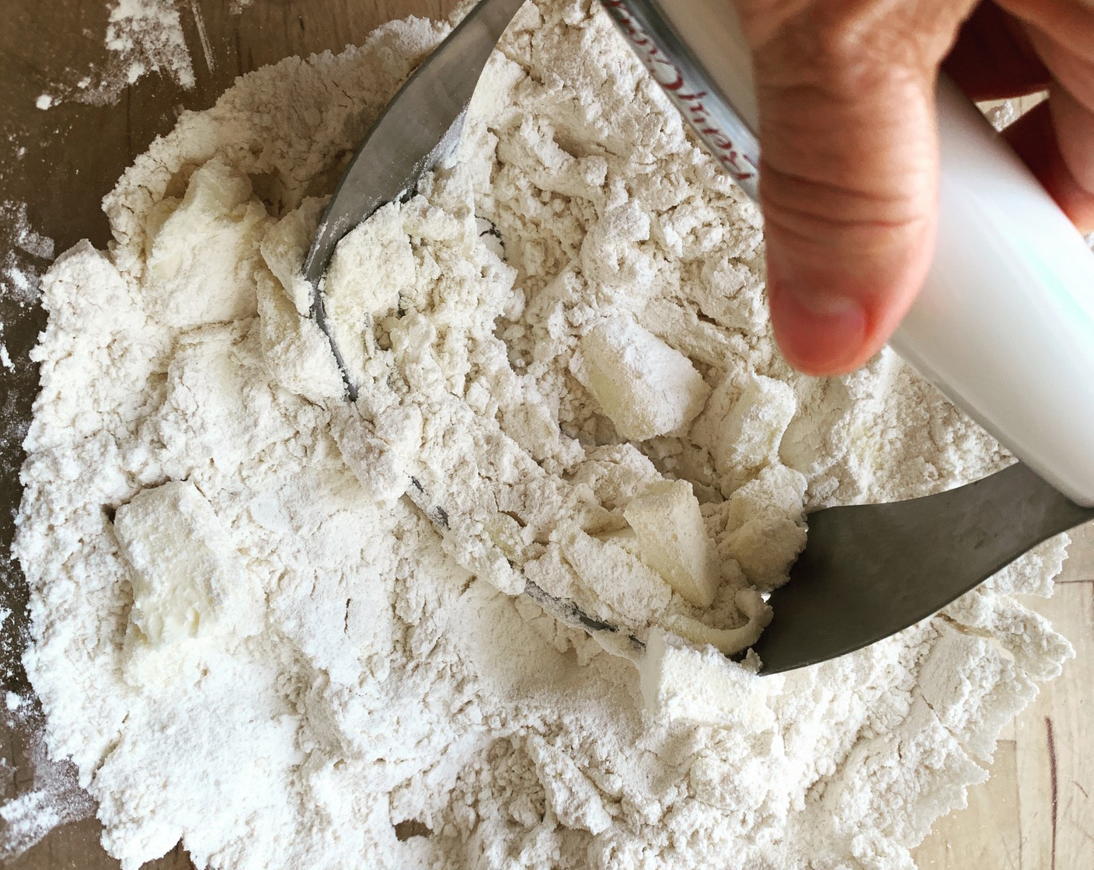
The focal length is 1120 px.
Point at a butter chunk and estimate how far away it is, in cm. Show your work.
Location: (184, 569)
Edges: (142, 492), (219, 632)
Span in pixels = √((219 − 142)² + (632 − 492)²) = 160 px
Actual span ≈ 2.6 cm
Distance from the camera = focal length × actual span ÷ span in pixels = 1120 × 2.6 ÷ 160 = 18.2 cm
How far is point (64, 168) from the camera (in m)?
0.18
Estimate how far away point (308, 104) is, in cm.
18.5
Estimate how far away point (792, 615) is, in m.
0.18
